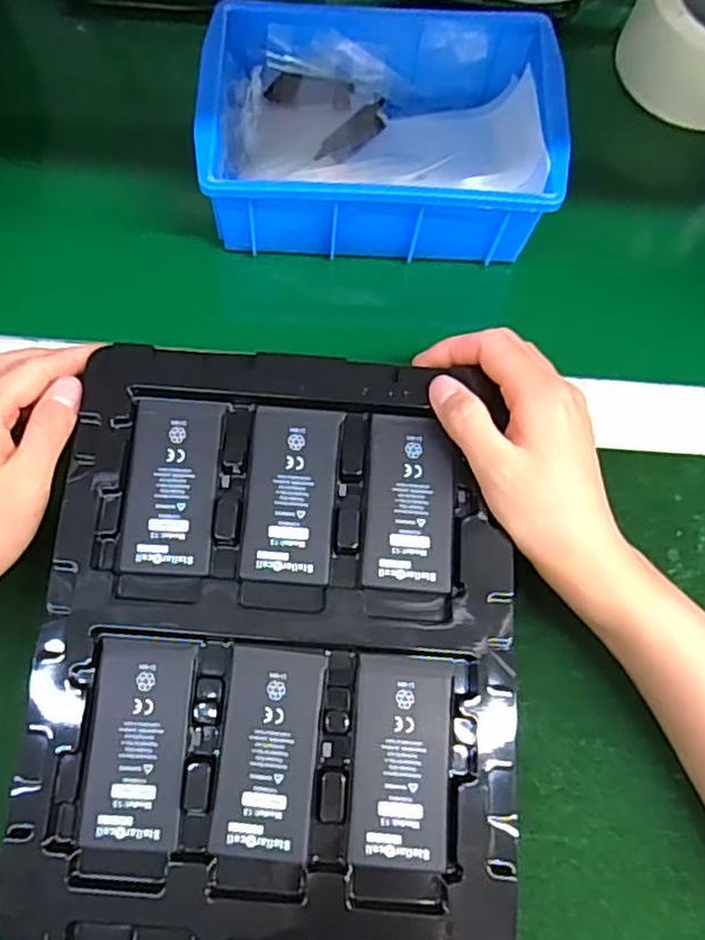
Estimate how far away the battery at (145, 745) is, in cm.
30.3
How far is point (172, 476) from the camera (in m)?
0.332
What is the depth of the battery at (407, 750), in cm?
30.1
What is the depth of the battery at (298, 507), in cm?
33.3
